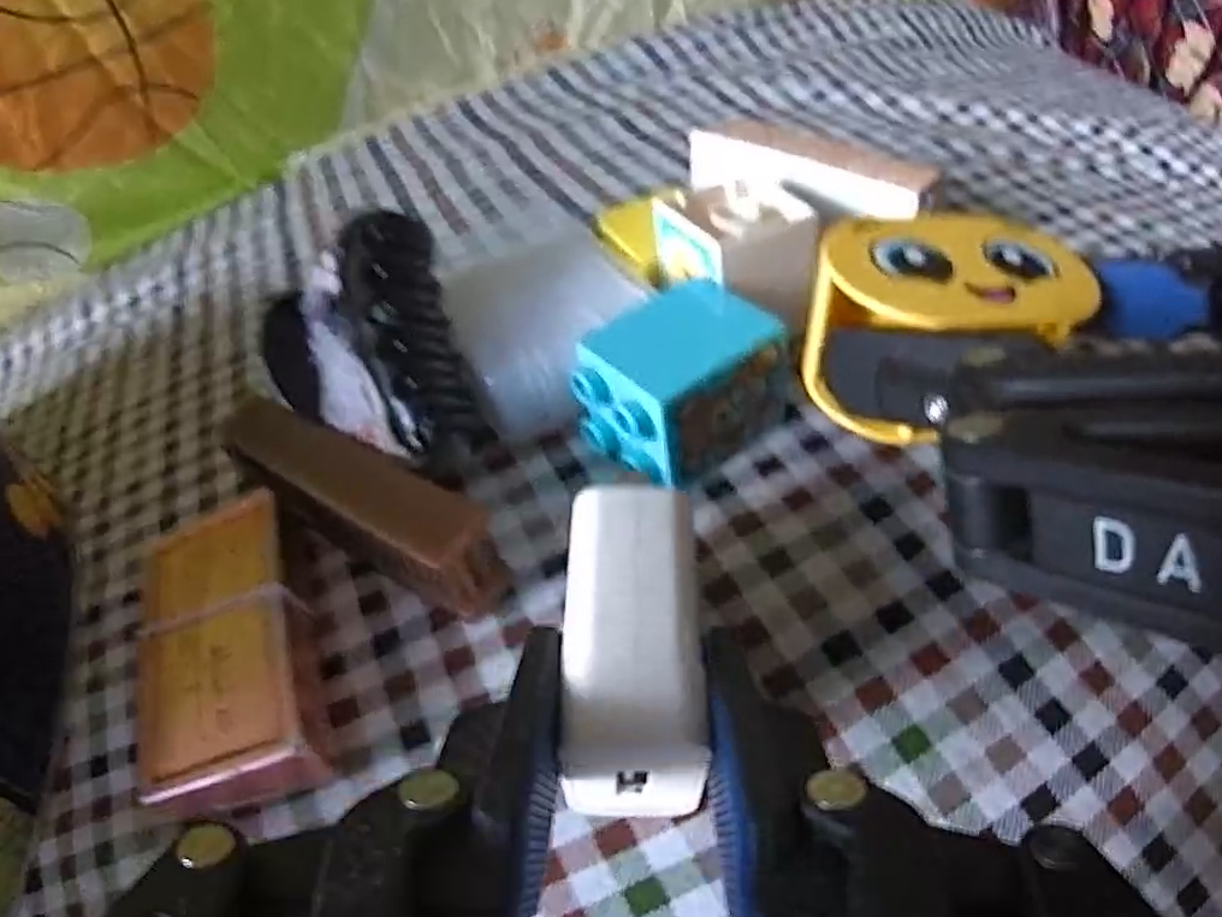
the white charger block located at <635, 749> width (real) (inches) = 0.8
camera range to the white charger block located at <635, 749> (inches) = 3.9
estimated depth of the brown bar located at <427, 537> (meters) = 0.141
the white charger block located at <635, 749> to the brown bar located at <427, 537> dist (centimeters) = 6.4
